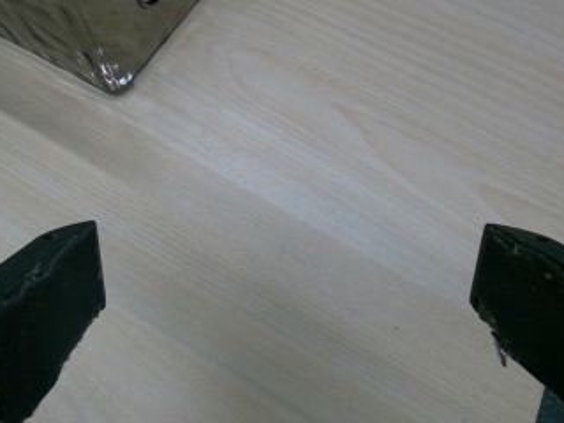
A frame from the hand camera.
**What is the depth value of the point at x=113, y=50?**
17.6 cm.

**Tell me how far into the scene the point at x=164, y=80 sits, measured from the camera.**
21.0 cm.

**Depth reading at the point at x=173, y=237?**
18.2 cm.

**the point at x=559, y=376 further from lens than the point at x=284, y=233**
No.

**The point at x=106, y=103 — depth?**
20.1 cm.

**Less than 9.4 cm from the camera: is that where the point at x=134, y=23 is?**
No.

